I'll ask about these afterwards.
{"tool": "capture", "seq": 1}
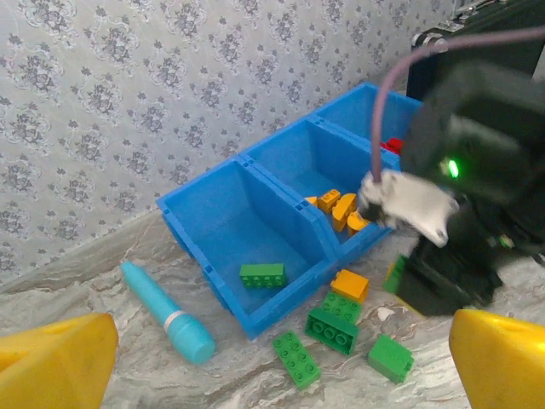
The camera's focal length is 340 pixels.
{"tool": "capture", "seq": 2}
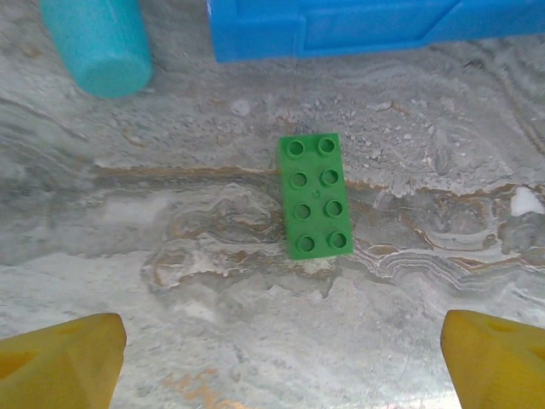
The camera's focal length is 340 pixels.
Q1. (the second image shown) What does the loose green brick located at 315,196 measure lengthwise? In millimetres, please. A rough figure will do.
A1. About 63 mm.

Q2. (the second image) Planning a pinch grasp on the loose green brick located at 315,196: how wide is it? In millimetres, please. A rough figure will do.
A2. 33 mm wide.

